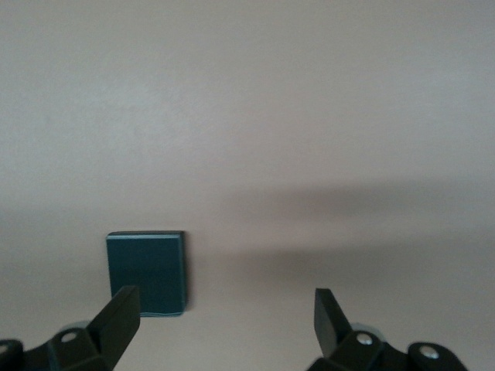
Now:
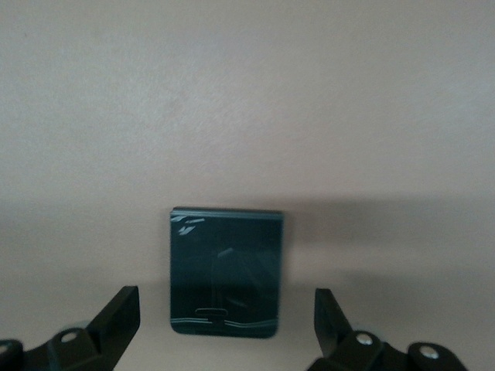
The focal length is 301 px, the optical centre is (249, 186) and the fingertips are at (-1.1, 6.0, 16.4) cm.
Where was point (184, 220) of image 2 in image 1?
[116, 242]
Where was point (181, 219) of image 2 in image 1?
[114, 241]
